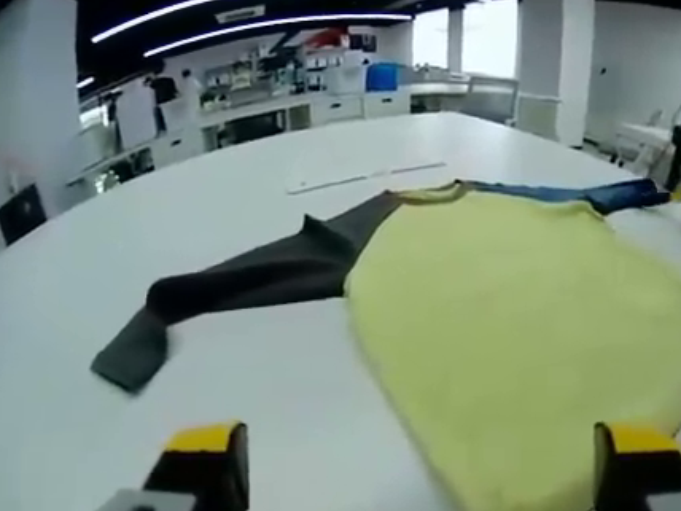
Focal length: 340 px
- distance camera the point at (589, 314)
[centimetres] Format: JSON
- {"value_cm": 22.6}
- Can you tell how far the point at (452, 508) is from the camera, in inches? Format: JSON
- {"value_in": 5.2}
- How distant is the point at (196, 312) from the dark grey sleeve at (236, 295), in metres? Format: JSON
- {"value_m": 0.046}
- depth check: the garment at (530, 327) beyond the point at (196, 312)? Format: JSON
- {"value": false}
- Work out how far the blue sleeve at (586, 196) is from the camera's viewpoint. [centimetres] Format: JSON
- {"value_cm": 41.9}
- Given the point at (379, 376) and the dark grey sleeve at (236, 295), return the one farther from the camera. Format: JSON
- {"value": "dark grey sleeve at (236, 295)"}
